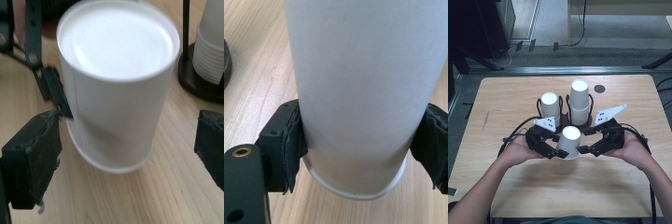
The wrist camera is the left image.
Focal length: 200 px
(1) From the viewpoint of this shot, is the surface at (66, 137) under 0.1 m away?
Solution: no
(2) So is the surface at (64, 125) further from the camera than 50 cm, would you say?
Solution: no
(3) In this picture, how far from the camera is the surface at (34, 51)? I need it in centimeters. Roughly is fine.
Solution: around 13 cm
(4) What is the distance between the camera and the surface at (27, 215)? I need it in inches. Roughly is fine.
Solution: around 8 in
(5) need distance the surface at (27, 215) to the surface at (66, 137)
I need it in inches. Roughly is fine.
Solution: around 4 in
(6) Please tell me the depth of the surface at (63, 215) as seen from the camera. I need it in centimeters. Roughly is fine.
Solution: around 20 cm
